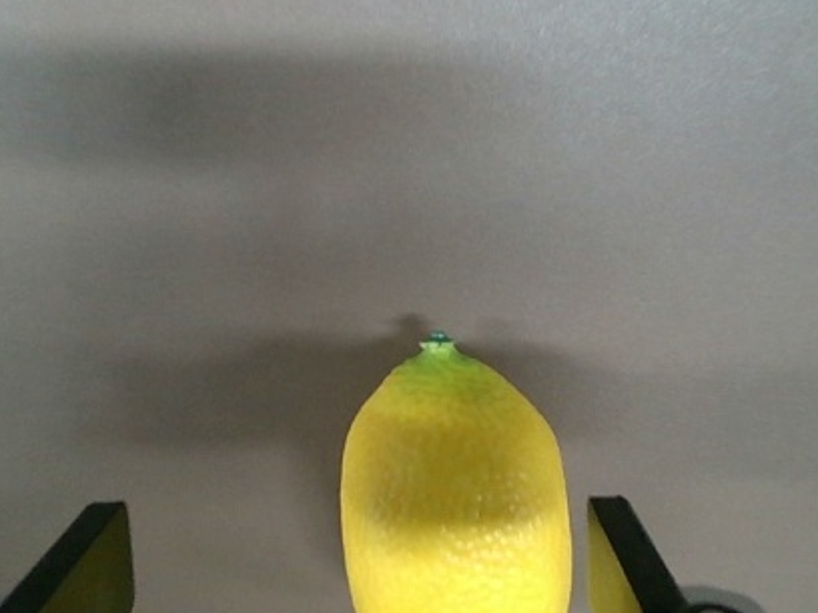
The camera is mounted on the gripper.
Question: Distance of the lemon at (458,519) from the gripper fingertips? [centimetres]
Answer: roughly 2.5 cm

